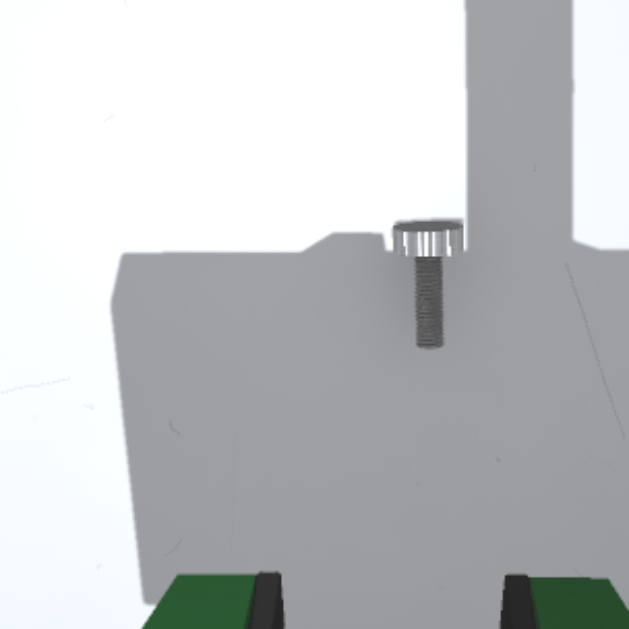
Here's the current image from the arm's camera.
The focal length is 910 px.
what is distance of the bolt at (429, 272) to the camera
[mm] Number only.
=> 246
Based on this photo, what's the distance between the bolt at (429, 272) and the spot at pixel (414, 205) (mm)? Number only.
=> 21
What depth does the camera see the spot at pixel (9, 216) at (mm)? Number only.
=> 257
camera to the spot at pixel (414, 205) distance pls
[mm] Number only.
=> 254
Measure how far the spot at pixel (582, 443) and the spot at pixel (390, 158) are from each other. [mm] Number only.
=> 104
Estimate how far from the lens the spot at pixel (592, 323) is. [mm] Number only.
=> 261
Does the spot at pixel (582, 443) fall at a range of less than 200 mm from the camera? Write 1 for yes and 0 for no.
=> 0
